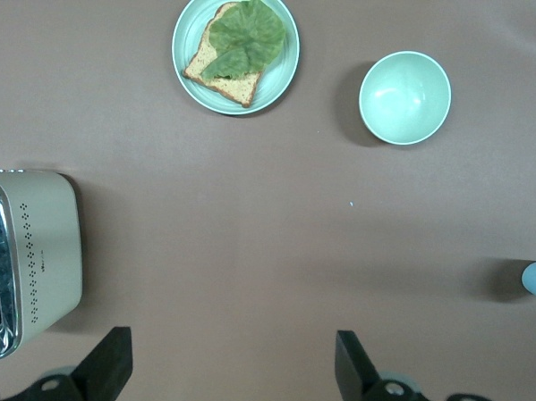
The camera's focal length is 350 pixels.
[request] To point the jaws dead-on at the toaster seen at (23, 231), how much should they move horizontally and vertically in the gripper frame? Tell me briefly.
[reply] Move 30cm left and 2cm up.
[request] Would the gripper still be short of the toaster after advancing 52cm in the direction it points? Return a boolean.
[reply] False
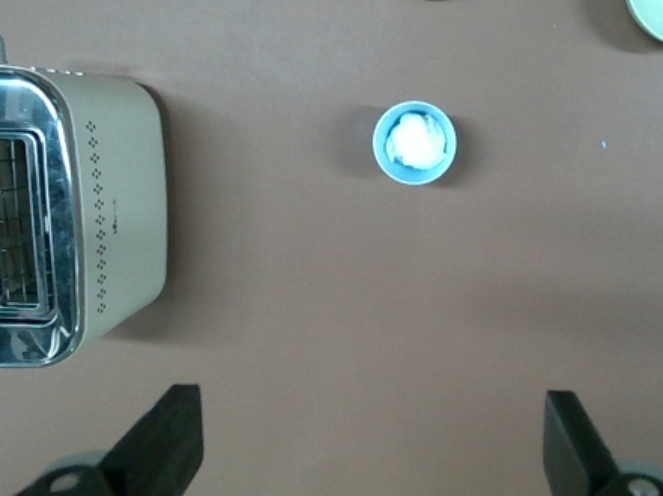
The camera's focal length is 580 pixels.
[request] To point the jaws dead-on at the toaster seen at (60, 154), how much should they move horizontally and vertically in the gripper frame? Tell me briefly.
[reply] Move 27cm left and 7cm up.
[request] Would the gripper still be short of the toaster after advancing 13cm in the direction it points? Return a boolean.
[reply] True
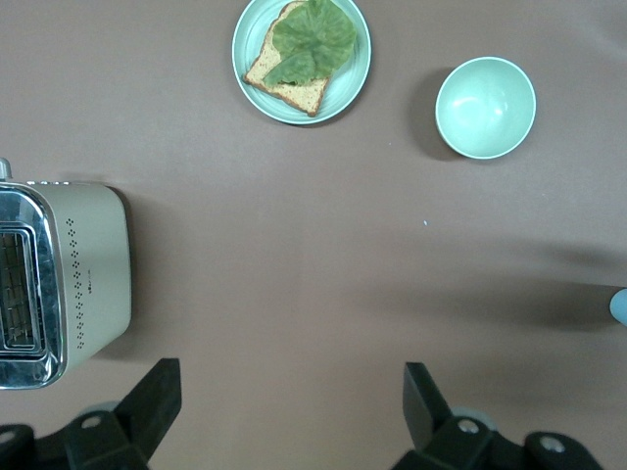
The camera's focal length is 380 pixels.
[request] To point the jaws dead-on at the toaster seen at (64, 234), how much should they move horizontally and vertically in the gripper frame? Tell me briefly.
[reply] Move 29cm left and 4cm up.
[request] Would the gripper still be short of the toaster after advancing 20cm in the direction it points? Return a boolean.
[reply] True
